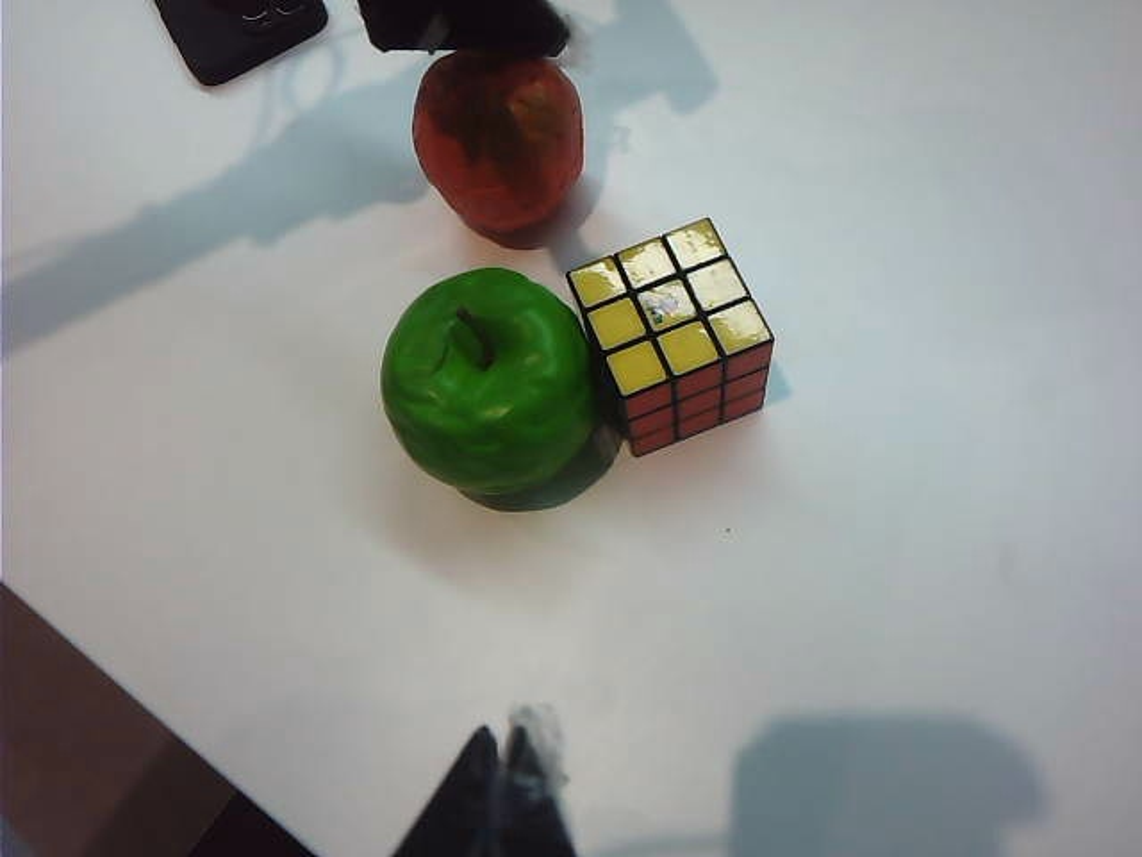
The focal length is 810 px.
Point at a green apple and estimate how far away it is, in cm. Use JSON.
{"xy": [486, 379], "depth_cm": 27.6}
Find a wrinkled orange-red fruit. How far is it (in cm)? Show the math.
Location: (496, 141)
Endpoints: (414, 143), (584, 158)
Size in the image = sqrt((584 - 414)^2 + (158 - 143)^2) = 171 px
Physical size: about 7.1 cm
Depth = focal length * physical size / size in the image = 810 * 7.1 / 171 = 33.6 cm
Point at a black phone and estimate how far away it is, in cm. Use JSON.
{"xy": [238, 27], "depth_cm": 43.6}
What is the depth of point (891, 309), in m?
0.337
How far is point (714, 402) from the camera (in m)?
0.305
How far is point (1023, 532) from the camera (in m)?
0.297
